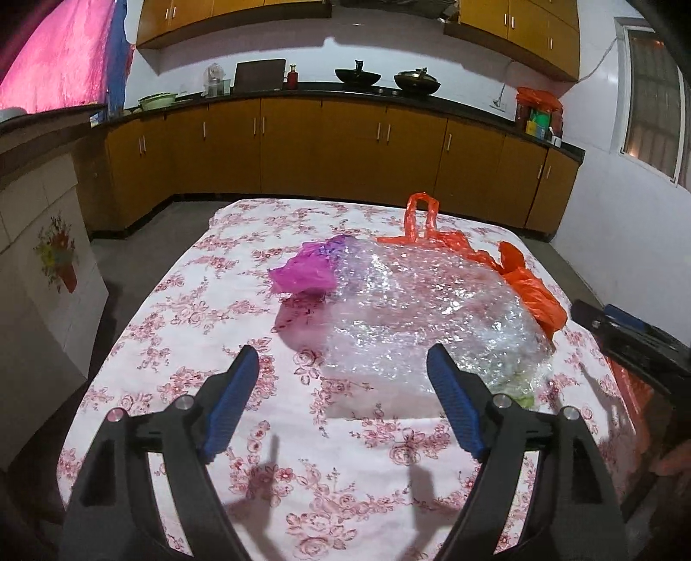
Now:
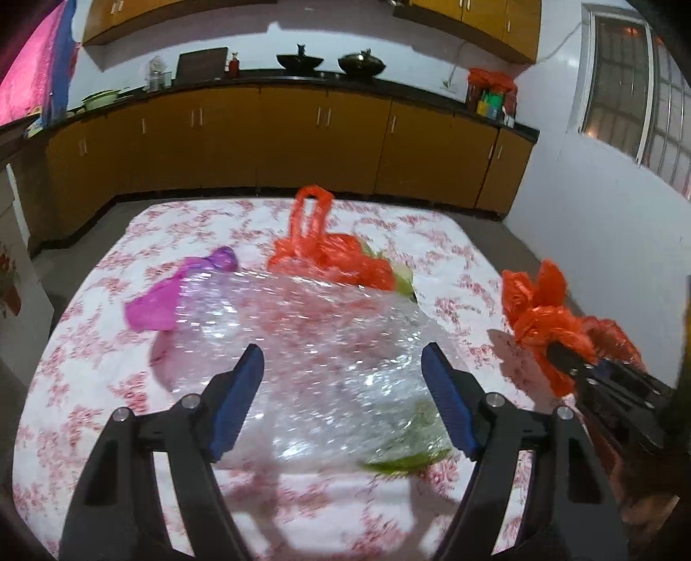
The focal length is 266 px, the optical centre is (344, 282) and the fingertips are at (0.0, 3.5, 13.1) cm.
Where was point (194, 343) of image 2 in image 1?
[349, 300]
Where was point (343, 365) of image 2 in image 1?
[472, 319]
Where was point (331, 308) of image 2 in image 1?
[463, 277]
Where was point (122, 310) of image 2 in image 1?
[234, 283]
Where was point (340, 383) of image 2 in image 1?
[471, 332]
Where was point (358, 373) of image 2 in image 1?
[481, 326]
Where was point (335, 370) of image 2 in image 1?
[467, 322]
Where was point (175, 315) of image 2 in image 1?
[329, 277]
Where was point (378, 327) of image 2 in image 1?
[492, 294]
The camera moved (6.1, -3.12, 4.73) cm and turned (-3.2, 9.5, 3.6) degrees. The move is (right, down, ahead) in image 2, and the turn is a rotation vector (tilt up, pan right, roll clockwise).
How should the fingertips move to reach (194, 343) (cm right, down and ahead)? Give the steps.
Match in image 1: (349, 300)
Lens distortion: too large to triangulate
Depth: about 13.3 cm
Right of the camera: about -8.7 cm
Down from the camera: about 3.5 cm
Offset = (right, down, depth) - fingertips = (-8.7, 3.5, 13.3) - (0.0, 3.5, 13.1) = (-8.7, 0.0, 0.2) cm
Would the fingertips close on that exact spot? no
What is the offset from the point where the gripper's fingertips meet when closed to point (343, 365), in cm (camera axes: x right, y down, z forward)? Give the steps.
Match in image 1: (472, 319)
Lens distortion: too large to triangulate
Depth: about 14.2 cm
Right of the camera: about 0.0 cm
Down from the camera: about 4.6 cm
Offset = (right, down, depth) - fingertips = (0.0, 4.6, 14.2) - (0.0, 3.5, 13.1) = (0.0, 1.1, 1.1) cm
Would the fingertips close on that exact spot? maybe
